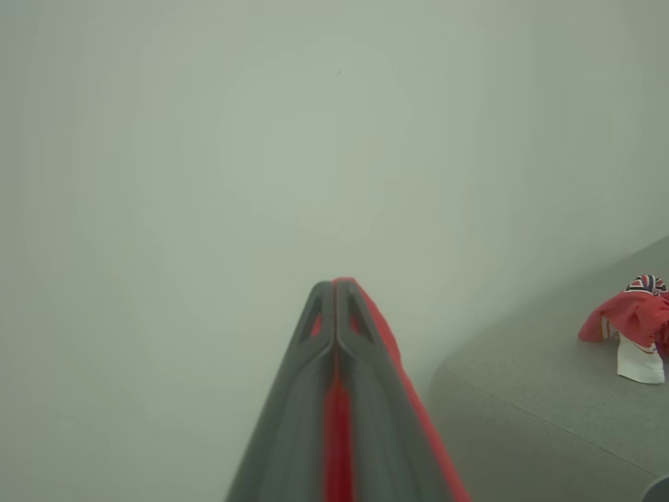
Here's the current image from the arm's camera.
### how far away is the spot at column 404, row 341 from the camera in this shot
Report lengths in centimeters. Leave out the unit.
76.0

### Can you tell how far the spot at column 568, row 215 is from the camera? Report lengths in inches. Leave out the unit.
37.6

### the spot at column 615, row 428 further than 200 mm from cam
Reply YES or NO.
YES

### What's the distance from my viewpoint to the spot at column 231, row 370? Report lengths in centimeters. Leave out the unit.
59.4

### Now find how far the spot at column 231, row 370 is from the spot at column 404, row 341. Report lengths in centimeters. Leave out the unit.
37.8

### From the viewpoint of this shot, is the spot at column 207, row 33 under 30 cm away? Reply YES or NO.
NO

